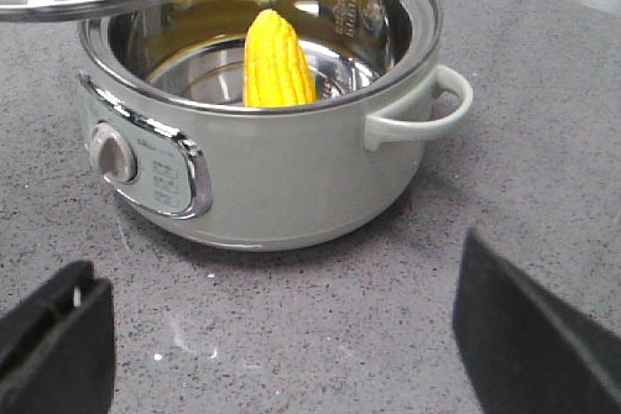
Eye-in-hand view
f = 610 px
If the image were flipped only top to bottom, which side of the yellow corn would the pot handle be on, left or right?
right

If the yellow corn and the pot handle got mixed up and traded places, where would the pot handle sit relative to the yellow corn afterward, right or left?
left

